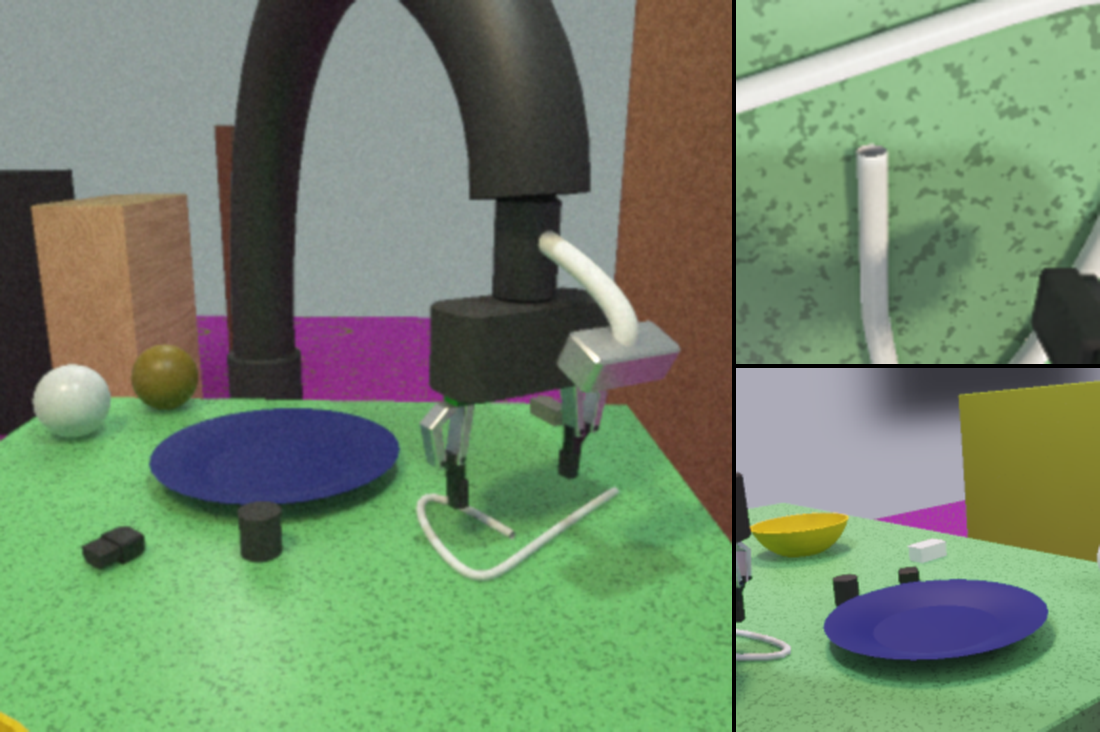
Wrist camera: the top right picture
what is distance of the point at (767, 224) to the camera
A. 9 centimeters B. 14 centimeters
B. 14 centimeters
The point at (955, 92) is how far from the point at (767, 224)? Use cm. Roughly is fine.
5 centimeters
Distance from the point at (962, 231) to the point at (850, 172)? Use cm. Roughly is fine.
3 centimeters
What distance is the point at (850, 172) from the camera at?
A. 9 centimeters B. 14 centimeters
B. 14 centimeters
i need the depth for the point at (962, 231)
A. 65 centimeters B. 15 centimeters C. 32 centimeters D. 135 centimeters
B. 15 centimeters
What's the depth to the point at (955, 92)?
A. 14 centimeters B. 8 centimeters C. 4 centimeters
A. 14 centimeters
